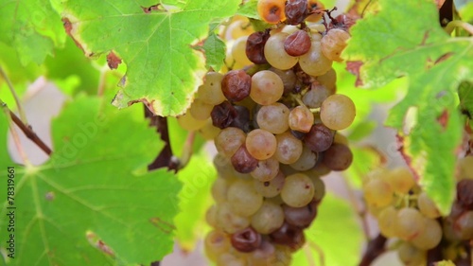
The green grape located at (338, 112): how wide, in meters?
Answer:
I'd put it at 0.015m.
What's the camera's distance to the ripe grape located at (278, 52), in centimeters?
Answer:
Depth: 38.9cm.
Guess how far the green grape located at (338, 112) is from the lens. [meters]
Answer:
It's about 0.388m away.
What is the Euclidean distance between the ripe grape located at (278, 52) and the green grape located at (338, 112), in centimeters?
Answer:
Roughly 3.5cm.
